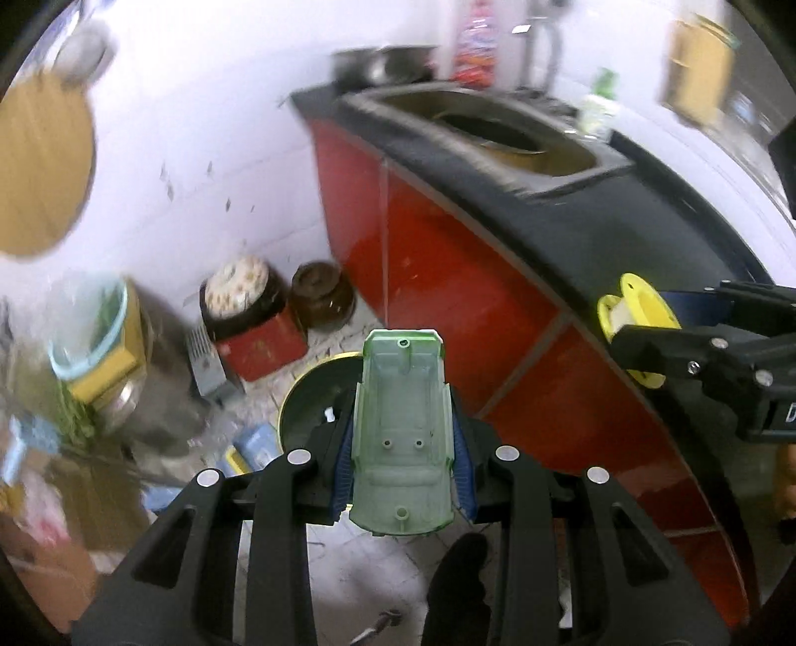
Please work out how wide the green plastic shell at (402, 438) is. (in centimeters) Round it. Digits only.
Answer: 3
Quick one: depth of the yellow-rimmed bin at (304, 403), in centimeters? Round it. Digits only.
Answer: 50
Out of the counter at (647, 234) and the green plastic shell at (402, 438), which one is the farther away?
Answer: counter
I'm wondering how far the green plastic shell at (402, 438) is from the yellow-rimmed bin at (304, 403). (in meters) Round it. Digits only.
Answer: 0.45
